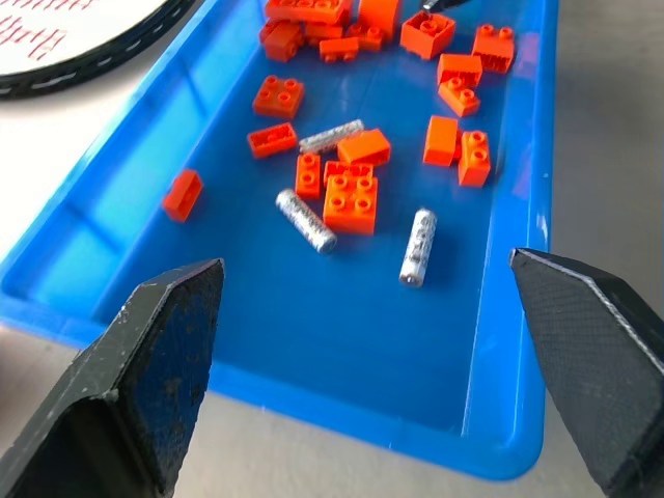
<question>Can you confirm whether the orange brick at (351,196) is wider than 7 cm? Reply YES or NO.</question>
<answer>NO</answer>
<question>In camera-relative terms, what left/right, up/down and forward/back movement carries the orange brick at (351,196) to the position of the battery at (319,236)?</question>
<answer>left: 1.9 cm; down: 2.3 cm; back: 0.7 cm</answer>
